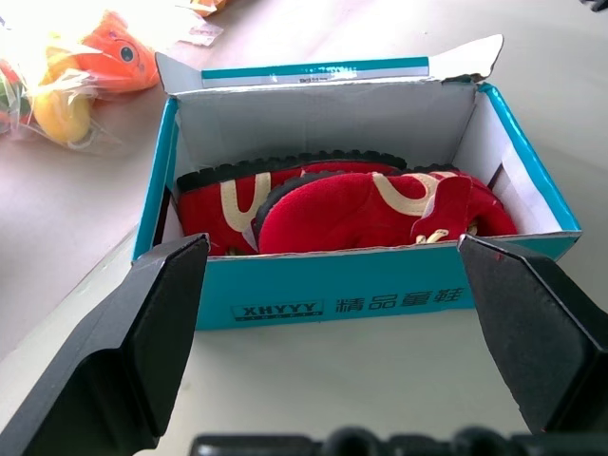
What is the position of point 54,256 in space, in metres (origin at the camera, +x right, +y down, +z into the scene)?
(-0.188, 0.019, 0.276)

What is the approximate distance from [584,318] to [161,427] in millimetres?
78

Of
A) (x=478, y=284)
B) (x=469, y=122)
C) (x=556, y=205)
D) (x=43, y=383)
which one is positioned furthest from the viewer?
(x=469, y=122)

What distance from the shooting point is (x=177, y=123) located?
0.24m

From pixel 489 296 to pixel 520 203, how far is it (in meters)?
0.15

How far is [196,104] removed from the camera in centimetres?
24.2

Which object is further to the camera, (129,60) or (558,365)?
(129,60)

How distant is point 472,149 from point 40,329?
319 mm

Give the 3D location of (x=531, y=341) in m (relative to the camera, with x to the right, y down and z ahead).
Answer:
(0.045, 0.022, 0.073)

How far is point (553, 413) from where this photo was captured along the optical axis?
0.07 meters

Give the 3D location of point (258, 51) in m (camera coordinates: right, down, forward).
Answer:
(-0.052, -0.205, 0.420)

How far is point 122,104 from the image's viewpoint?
1.213 ft

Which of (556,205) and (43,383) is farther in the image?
(556,205)

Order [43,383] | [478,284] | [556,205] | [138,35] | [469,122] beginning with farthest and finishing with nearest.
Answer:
1. [138,35]
2. [469,122]
3. [556,205]
4. [478,284]
5. [43,383]

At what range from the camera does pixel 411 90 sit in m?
0.24

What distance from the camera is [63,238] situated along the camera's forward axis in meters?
0.28

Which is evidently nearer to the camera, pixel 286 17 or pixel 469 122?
pixel 469 122

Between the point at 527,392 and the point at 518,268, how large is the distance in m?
0.03

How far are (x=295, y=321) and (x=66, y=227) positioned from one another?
0.20 meters

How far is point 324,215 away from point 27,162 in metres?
0.29

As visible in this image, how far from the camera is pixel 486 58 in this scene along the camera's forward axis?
23.9 centimetres

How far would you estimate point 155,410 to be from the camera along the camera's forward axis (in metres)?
0.07

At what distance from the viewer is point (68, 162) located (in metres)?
0.33
